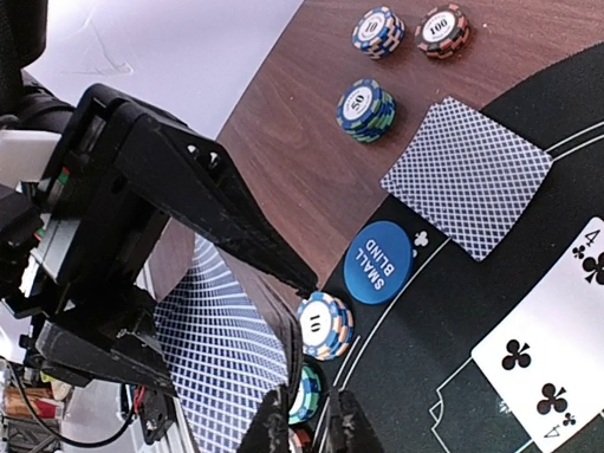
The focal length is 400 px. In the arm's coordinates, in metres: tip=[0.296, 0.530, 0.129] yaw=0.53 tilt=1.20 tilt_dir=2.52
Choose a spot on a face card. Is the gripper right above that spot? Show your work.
Face card: pixel (596, 319)
Spot straight below the gripper: (482, 402)
Gap right in the image: about 0.059 m
Gap up in the image: about 0.021 m
Image right, in the arm's axes = (cos(yaw), sin(yaw)) = (cos(0.53), sin(0.53)) = (0.863, 0.506)
Image up, in the arm's axes = (-sin(yaw), cos(yaw)) = (-0.506, 0.863)
Move = gap right * image right + gap up * image up = 0.059 * (0.863, 0.506) + 0.021 * (-0.506, 0.863) = (0.040, 0.048) m
Goal = tip + move = (0.296, 0.530) + (0.040, 0.048) = (0.336, 0.578) m
Length of the move = sqrt(0.040^2 + 0.048^2) = 0.062 m
Lined up (within 0.02 m)? 0.062 >= 0.02, so no
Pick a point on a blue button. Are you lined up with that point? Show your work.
Blue button: pixel (381, 254)
Spot straight below the gripper: (482, 402)
Gap right in the image: about -0.043 m
Gap up in the image: about 0.091 m
Image right, in the arm's axes = (cos(yaw), sin(yaw)) = (cos(0.53), sin(0.53)) = (0.863, 0.506)
Image up, in the arm's axes = (-sin(yaw), cos(yaw)) = (-0.506, 0.863)
Move = gap right * image right + gap up * image up = -0.043 * (0.863, 0.506) + 0.091 * (-0.506, 0.863) = (-0.083, 0.057) m
Goal = tip + move = (0.296, 0.530) + (-0.083, 0.057) = (0.213, 0.587) m
Length of the move = sqrt((-0.083)^2 + 0.057^2) = 0.101 m
Lined up (within 0.02 m)? 0.101 >= 0.02, so no
